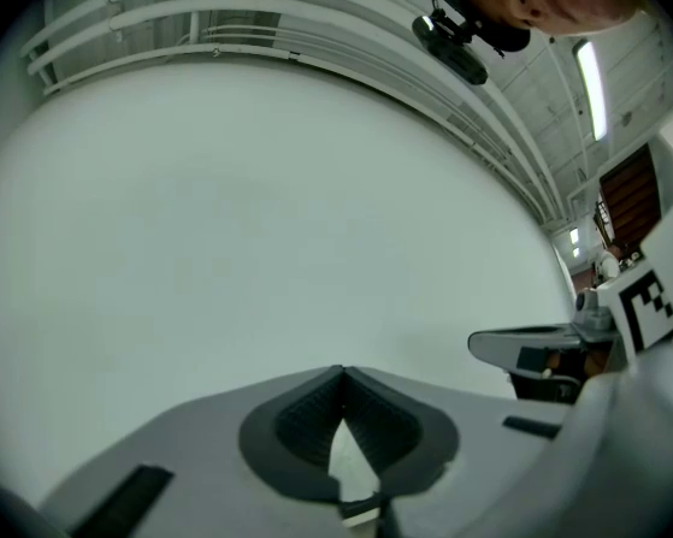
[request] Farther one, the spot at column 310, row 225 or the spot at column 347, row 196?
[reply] The spot at column 347, row 196
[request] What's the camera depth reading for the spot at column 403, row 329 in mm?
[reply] 285 mm
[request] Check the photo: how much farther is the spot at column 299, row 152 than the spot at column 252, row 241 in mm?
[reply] 120 mm
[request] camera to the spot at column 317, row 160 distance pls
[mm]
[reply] 385 mm
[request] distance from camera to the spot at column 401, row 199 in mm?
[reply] 441 mm
